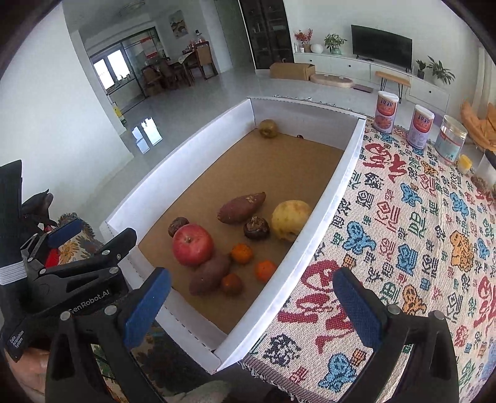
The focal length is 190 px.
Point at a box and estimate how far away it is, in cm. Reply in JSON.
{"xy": [279, 70], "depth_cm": 221.1}
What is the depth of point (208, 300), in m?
0.261
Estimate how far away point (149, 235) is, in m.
0.358
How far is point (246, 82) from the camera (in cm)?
247.4
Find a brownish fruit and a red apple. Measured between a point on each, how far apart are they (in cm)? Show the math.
Brownish fruit: pixel (231, 284), depth ≈ 24.6 cm
Red apple: pixel (192, 241), depth ≈ 26.6 cm
Gap across the image ≈ 8.2 cm
Depth gap = 26.6 - 24.6 = 2.0 cm
Straight-line distance = √(gap across the image² + depth gap²) = √(8.2² + 2.0²) = 8.4 cm
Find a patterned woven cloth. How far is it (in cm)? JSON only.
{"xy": [412, 227], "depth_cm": 25.7}
